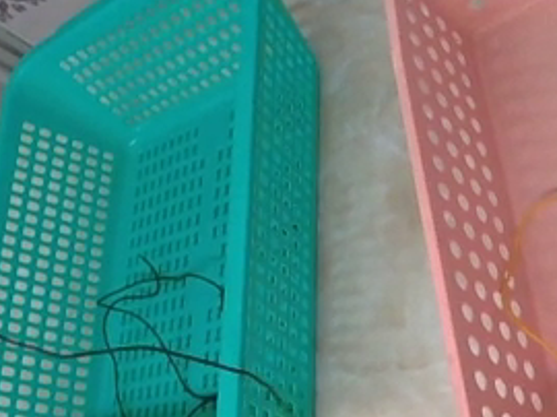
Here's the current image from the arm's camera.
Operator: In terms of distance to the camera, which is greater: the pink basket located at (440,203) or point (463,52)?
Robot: point (463,52)
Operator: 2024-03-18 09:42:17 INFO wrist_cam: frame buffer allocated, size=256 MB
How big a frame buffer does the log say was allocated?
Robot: 256 MB
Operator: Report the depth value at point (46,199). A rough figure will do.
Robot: ~24 inches
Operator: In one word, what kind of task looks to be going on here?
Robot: Sorting
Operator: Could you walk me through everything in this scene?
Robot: A teal plastic basket with a grid of small openings sits on the left, with thin dark cords or wires in and across it. On the right is part of a pink plastic basket with rounded holes and a thin orange-yellow strand inside. Between them is a pale, mottled surface.
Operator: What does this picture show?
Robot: It shows two perforated plastic baskets, one teal and one pink, side by side on a pale surface with thin strands in them.
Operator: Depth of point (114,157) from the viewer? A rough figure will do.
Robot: ~26 inches
